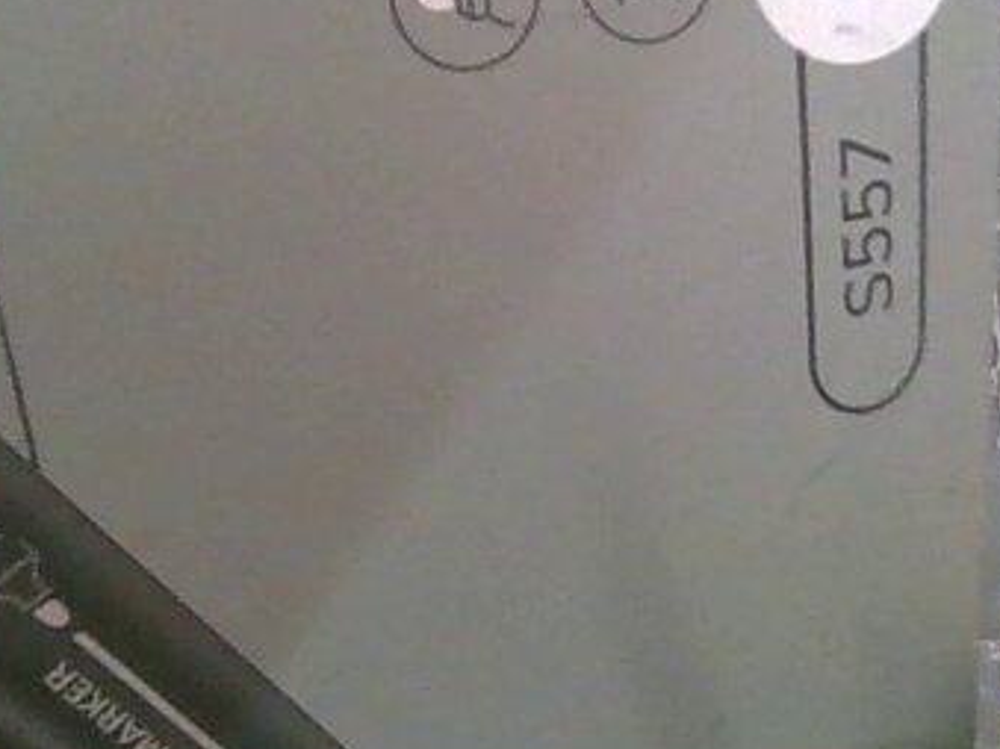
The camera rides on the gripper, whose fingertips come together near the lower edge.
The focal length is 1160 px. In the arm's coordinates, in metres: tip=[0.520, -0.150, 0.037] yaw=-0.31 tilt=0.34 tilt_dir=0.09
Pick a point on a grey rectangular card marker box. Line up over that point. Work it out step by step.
Grey rectangular card marker box: pixel (328, 104)
Spot straight below the gripper: (431, 744)
Error right in the picture ≈ -0.010 m
Error up in the picture ≈ 0.055 m
Picture right, in the arm's axes = (cos(yaw), sin(yaw)) = (cos(-0.31), sin(-0.31)) = (0.952, -0.305)
Picture up, in the arm's axes = (-sin(yaw), cos(yaw)) = (0.305, 0.952)
Move = error right × picture right + error up × picture up = -0.010 × (0.952, -0.305) + 0.055 × (0.305, 0.952) = (0.007, 0.055) m
New position = tip + move = (0.520, -0.150) + (0.007, 0.055) = (0.527, -0.095) m
Length of the move = √(0.007² + 0.055²) = 0.055 m
Lined up before the move (within 0.02 m)? 0.055 ≥ 0.02, so no
